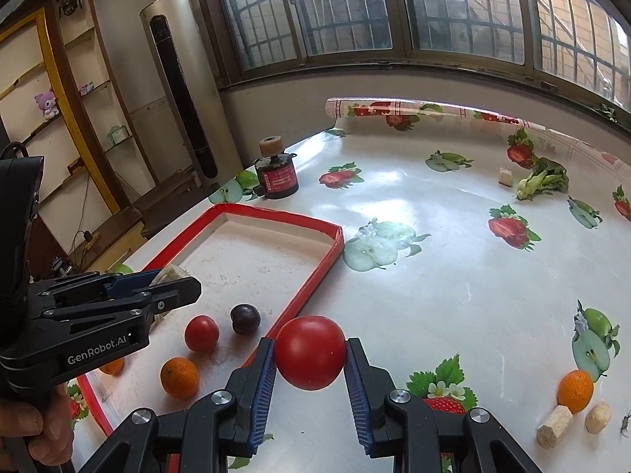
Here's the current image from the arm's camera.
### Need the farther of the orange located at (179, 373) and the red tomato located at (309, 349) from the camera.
It would be the orange.

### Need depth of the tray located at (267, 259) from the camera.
Around 30.7 centimetres.

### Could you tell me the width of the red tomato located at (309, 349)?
3.0 centimetres wide.

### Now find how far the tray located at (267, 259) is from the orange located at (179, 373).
Roughly 16.1 centimetres.

